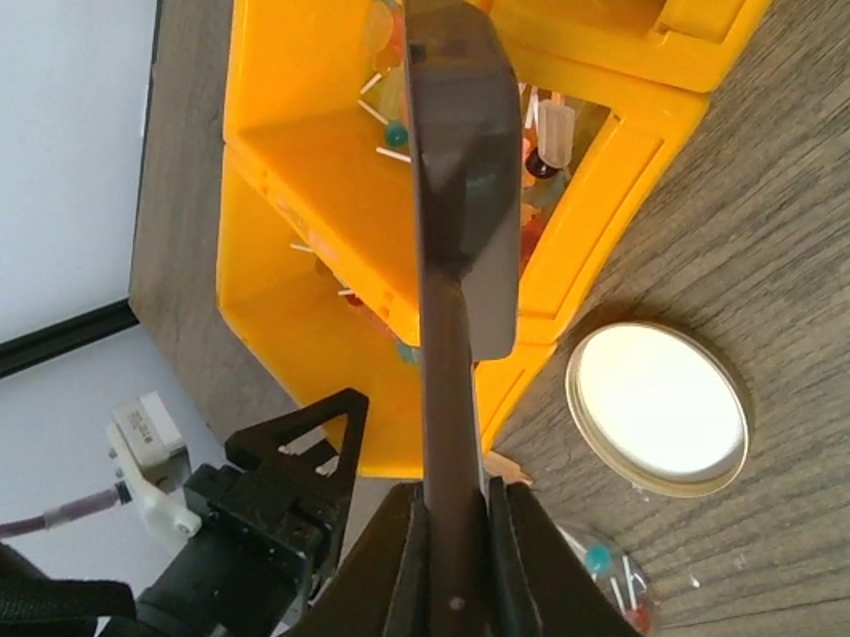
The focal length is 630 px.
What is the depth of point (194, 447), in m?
0.753
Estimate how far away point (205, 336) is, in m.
0.629
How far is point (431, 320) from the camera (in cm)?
11.4
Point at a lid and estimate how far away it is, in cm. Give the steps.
Location: (657, 407)
Endpoints: (588, 337), (730, 480)
Span in pixels = sqrt((730 - 588)^2 + (480 - 337)^2) = 202 px
Physical span ≈ 8.6 cm
Depth = focal length * physical span / span in pixels = 630 * 8.6 / 202 = 26.8 cm
